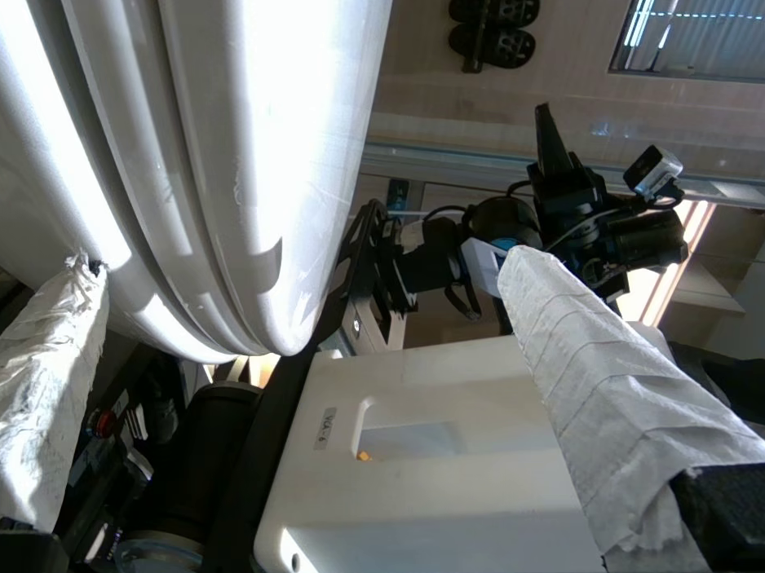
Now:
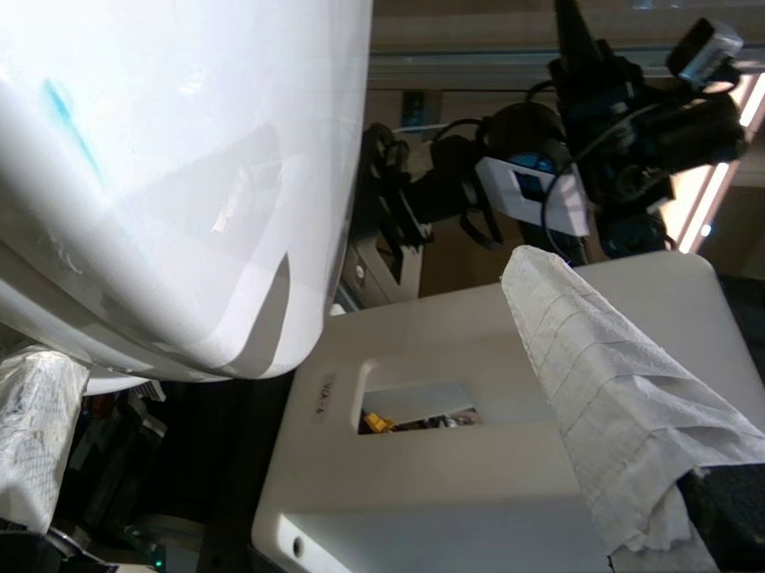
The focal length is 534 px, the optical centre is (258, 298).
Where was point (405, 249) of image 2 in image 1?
[393, 314]
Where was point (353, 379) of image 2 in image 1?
[353, 413]
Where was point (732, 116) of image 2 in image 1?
[676, 226]
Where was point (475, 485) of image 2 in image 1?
[465, 503]
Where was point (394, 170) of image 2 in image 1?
[388, 242]
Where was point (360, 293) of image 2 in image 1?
[355, 345]
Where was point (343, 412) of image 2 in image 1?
[344, 440]
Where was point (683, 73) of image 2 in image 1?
[637, 187]
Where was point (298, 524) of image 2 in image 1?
[298, 539]
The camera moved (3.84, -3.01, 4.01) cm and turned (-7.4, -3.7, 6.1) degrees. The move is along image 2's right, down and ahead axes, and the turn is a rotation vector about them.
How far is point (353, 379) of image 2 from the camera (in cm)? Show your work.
Same point in image 1: (353, 413)
Lens distortion: small
Corrected for the turn = (353, 413) rotated by (7.4, 3.7, -6.1) degrees = (395, 331)
Parallax in y = 331 - 379 = -48 px
Pixels from centre = 331 - 298 = 33 px
Depth = (focal length · move down - pixels from centre · move ahead) / parallax = (534 · (-3.01) - 33 · 4.01) / (-48) = (-1607.34 - 132.33) / (-48) = -1739.67 / (-48) = 36.2 cm
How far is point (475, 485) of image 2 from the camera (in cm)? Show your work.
Same point in image 1: (465, 503)
Lens distortion: small
Corrected for the turn = (465, 503) rotated by (7.4, 3.7, -6.1) degrees = (514, 408)
Parallax in y = 408 - 485 = -77 px
Pixels from centre = 408 - 298 = 110 px
Depth = (focal length · move down - pixels from centre · move ahead) / parallax = (534 · (-3.01) - 110 · 4.01) / (-77) = (-1607.34 - 441.1) / (-77) = -2048.44 / (-77) = 26.6 cm
